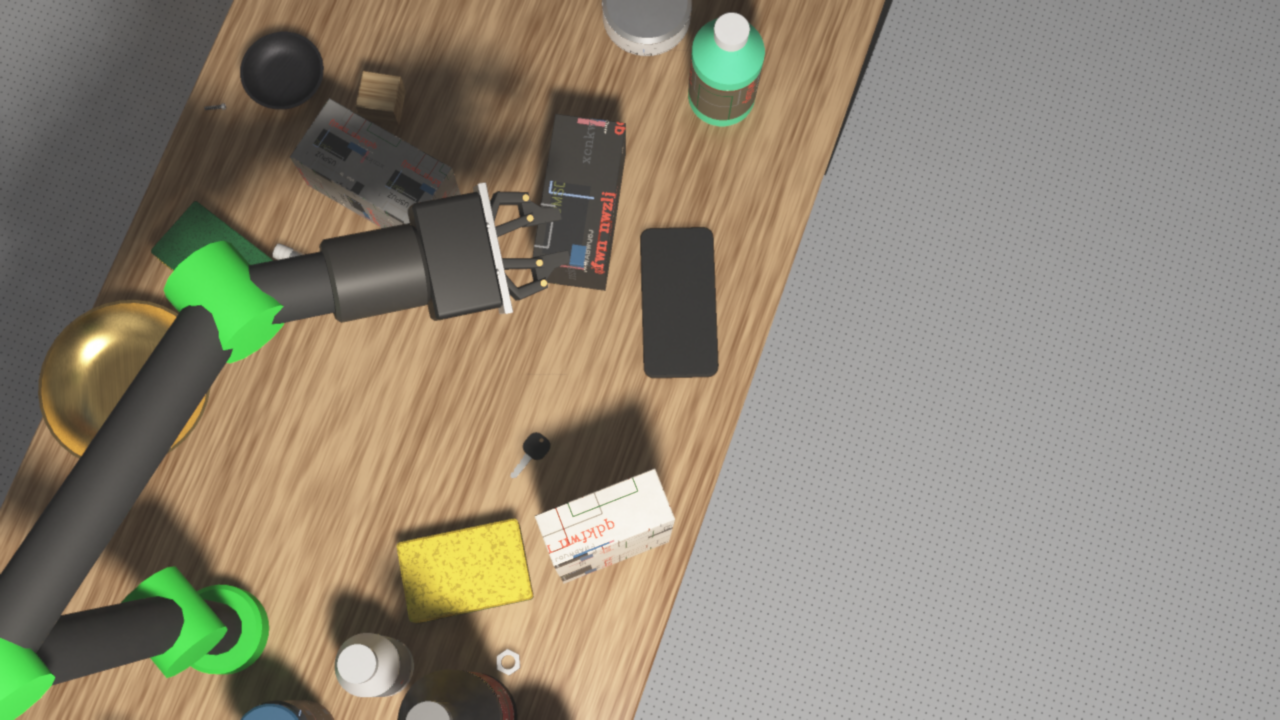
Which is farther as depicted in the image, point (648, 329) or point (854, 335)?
point (854, 335)

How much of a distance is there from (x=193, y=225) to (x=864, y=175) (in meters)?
1.100

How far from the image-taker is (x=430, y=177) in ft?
4.266

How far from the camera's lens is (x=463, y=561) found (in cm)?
126.7

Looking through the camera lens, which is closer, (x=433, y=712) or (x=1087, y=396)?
(x=433, y=712)

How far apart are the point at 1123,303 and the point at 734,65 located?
103.2 cm

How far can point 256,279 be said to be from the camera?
0.999 metres

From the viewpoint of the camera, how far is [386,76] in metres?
1.364

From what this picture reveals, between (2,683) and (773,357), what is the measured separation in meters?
1.351

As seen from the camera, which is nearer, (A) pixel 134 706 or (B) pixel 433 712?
(B) pixel 433 712

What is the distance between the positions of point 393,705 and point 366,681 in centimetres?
12.8

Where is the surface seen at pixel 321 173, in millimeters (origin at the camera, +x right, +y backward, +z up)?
(-283, -1300, 166)

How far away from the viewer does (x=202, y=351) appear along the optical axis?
3.200 feet

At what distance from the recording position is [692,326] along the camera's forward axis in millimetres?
1342

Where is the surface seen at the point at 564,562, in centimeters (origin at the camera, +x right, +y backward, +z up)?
(-5.8, -112.4, -15.6)

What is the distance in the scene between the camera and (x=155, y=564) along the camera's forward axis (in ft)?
4.258

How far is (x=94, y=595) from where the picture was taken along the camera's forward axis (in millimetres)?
1291
